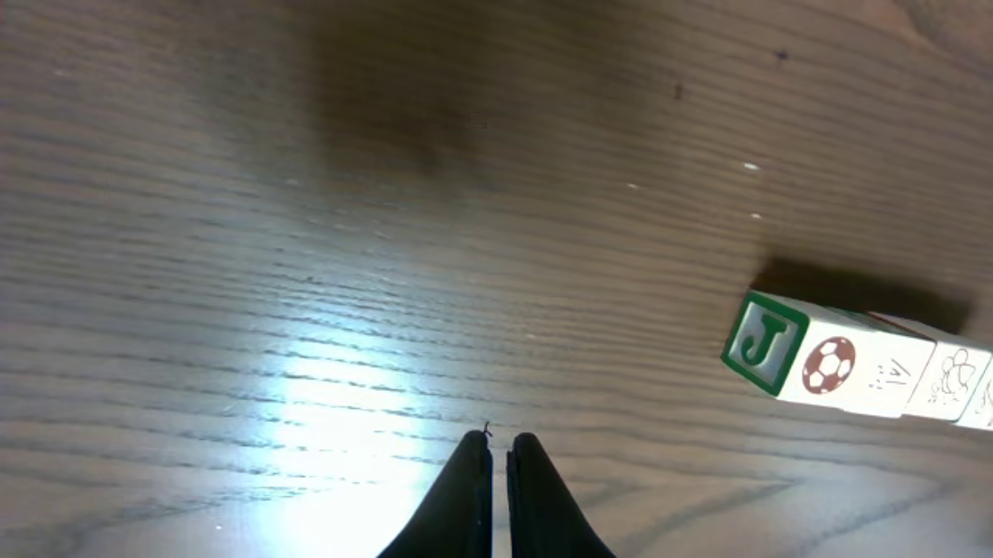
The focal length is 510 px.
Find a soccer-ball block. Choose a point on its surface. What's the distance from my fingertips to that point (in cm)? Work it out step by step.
Where the fingertips would meet: at (494, 458), depth ~ 9.5 cm
Soccer-ball block: at (823, 355), depth ~ 16.3 cm
Forward = object depth - fingertip depth = 16.3 - 9.5 = 6.8 cm
Right of the fingertips ~ 10.6 cm
Down from the fingertips ~ -0.9 cm
Distance = sqrt(forward**2 + right**2 + down**2) = sqrt(6.8**2 + 10.6**2 + (-0.9)**2) = 12.6 cm
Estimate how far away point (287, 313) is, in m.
0.146
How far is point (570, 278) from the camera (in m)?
0.165
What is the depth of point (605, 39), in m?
0.146
